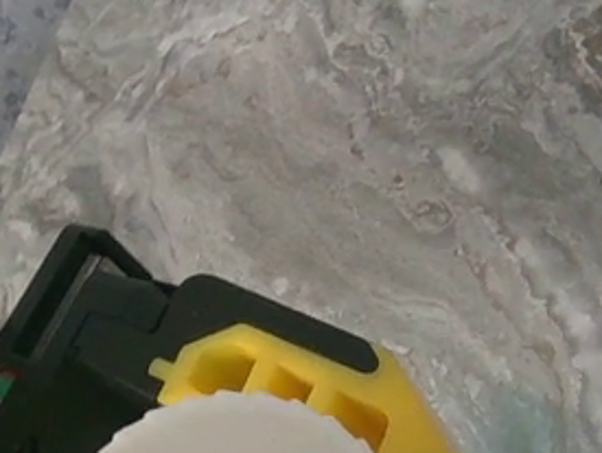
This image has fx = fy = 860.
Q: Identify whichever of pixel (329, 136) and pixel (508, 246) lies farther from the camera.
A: pixel (329, 136)
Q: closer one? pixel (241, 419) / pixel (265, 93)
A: pixel (241, 419)
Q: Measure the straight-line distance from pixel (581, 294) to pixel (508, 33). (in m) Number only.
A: 0.137
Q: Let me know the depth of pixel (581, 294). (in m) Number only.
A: 0.358
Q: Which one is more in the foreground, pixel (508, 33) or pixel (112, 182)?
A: pixel (508, 33)
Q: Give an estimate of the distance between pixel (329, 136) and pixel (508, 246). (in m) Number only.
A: 0.130
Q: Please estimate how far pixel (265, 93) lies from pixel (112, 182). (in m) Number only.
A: 0.140
